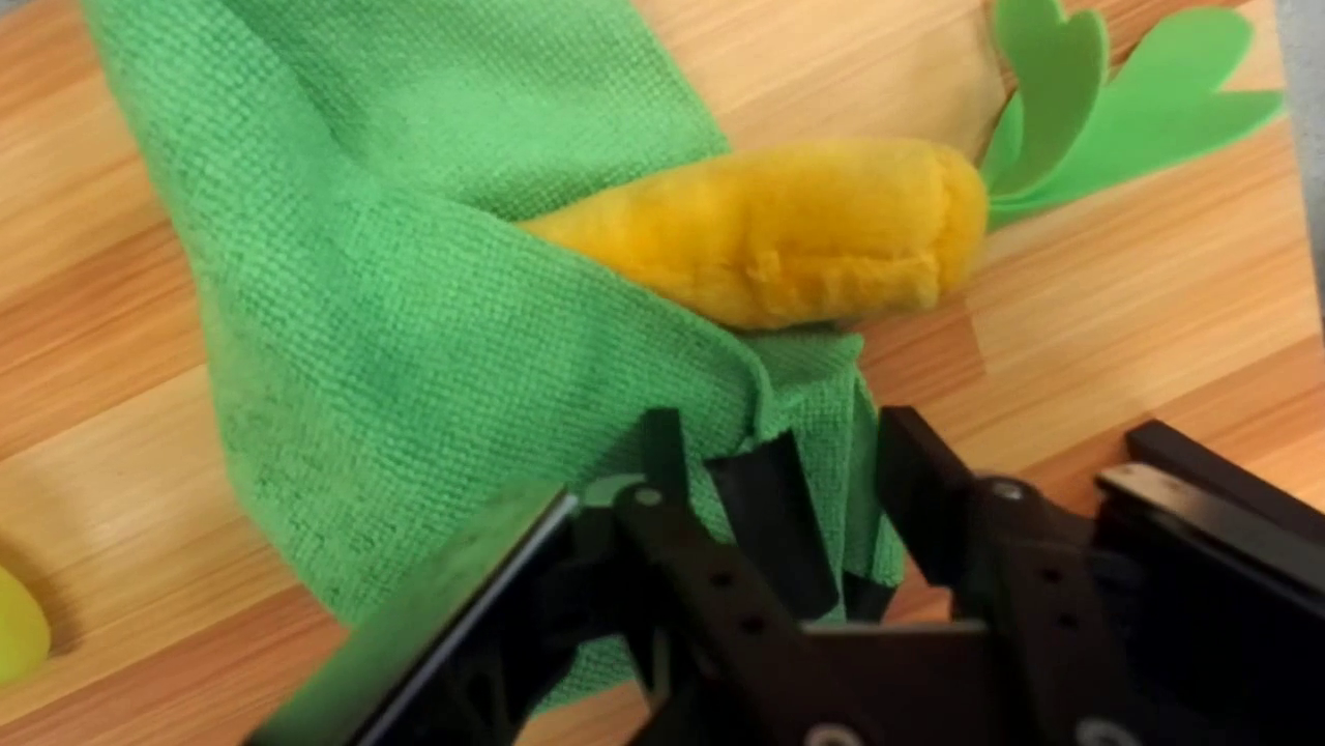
Of the two upright gridlines in a rule-of-thirds overlay, which one, right or left, is more distant from the green towel at (414, 311)? Answer: right
With y measured downward from the top of the image, whose center has the higher y number, the black strip or the orange-yellow plush carrot? Answer: the black strip
